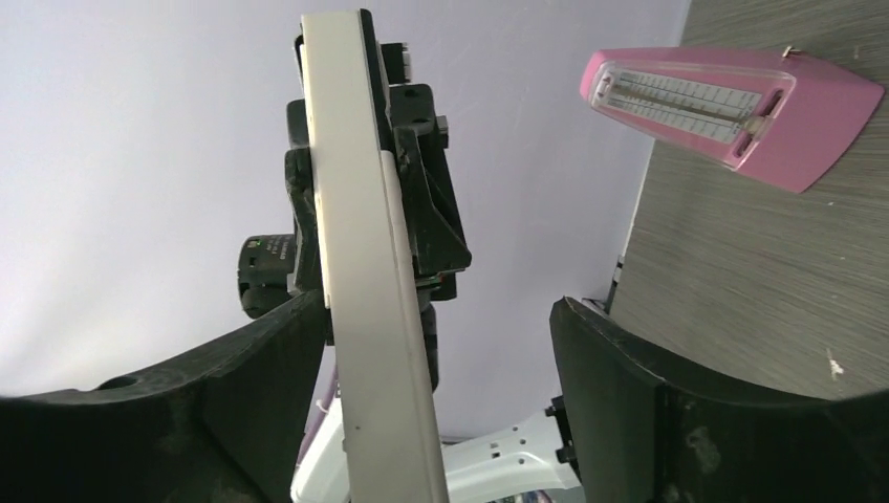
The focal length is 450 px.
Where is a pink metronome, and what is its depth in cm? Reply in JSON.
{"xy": [766, 110], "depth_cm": 35.0}
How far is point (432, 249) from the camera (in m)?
0.173
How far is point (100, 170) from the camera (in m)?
0.621
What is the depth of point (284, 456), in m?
0.112
